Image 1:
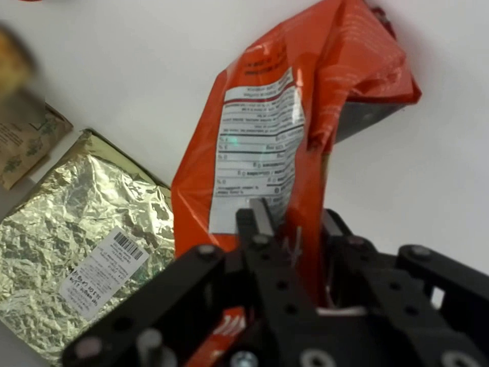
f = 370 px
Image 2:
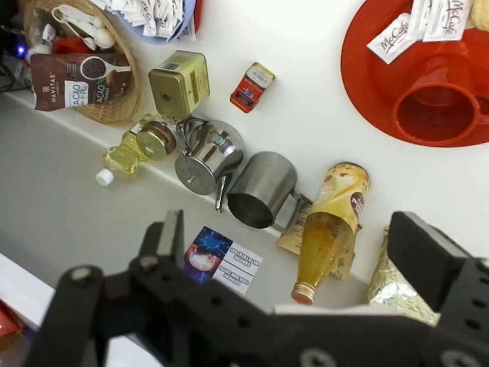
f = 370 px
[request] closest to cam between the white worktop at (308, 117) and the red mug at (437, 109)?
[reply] The red mug
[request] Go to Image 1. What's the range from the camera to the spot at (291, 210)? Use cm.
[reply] Approx. 15.1cm
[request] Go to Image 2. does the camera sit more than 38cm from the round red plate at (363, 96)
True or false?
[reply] True
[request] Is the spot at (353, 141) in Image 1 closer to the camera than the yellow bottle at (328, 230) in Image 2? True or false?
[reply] True
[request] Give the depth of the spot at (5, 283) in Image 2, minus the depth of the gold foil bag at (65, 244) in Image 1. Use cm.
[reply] -6.8cm
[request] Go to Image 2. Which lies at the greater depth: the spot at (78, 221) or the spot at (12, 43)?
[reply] The spot at (12, 43)
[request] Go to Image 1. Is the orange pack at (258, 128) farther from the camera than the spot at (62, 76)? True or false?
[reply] False
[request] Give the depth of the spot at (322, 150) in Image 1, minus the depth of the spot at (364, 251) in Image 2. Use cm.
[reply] -62.6cm
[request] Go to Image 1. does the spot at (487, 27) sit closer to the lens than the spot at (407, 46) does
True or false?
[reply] True
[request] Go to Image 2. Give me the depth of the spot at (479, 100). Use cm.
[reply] Approx. 52.1cm
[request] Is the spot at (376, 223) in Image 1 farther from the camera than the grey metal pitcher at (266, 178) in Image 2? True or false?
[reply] False
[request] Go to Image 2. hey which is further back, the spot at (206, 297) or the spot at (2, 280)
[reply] The spot at (2, 280)
